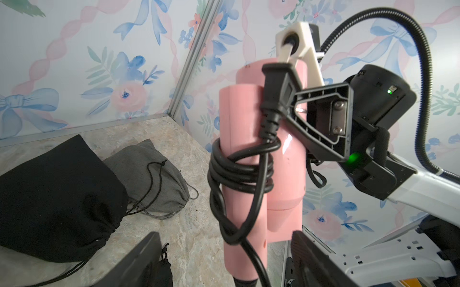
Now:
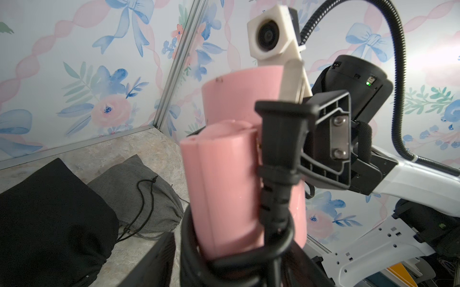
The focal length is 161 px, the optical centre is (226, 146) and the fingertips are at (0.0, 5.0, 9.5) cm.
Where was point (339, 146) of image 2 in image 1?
[338, 125]
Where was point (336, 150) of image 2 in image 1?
[335, 128]
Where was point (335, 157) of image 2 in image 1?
[334, 133]
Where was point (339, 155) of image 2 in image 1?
[336, 131]
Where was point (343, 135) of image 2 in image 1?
[341, 117]
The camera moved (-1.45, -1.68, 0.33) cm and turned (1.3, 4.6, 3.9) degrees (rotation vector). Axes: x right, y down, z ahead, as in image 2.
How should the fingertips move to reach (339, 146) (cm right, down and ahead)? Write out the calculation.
Match in image 1: (338, 125)
Lens distortion: small
Corrected for the turn = (338, 125) rotated by (-1.3, -4.6, -3.9) degrees = (318, 123)
Disparity in y = 123 − 146 = -23 px
Pixels from centre = 123 − 146 = -23 px
Depth = (focal length × move down − pixels from centre × move ahead) / disparity = (161 × (-1.68) − (-23) × 0.33) / (-23) = (-270.48 − (-7.59)) / (-23) = -262.89 / (-23) = 11.4 cm
Right of the camera = (x − centre x) × depth / focal length = (339 − 226) × 11.4 / 161 = 8.0 cm
Down from the camera = (y − centre y) × depth / focal length = (146 − 146) × 11.4 / 161 = 0.0 cm
From the fingertips = (right, down, depth) − fingertips = (8.0, 0.0, 11.4) − (0.0, 5.0, 9.5) = (8.0, -5.0, 1.9) cm
If I closed now, would that point be between the fingertips? no
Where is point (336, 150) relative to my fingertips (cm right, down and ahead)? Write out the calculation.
Match in image 1: (335, 128)
Lens distortion: small
Corrected for the turn = (335, 128) rotated by (-1.3, -4.6, -3.9) degrees = (316, 126)
Disparity in y = 126 − 150 = -24 px
Pixels from centre = 126 − 146 = -20 px
Depth = (focal length × move down − pixels from centre × move ahead) / disparity = (161 × (-1.68) − (-20) × 0.33) / (-24) = (-270.48 − (-6.6)) / (-24) = -263.88 / (-24) = 11.0 cm
Right of the camera = (x − centre x) × depth / focal length = (336 − 226) × 11.0 / 161 = 7.5 cm
Down from the camera = (y − centre y) × depth / focal length = (150 − 146) × 11.0 / 161 = 0.3 cm
From the fingertips = (right, down, depth) − fingertips = (7.5, 0.3, 11.0) − (0.0, 5.0, 9.5) = (7.5, -4.7, 1.5) cm
If I closed now, would that point be between the fingertips? no
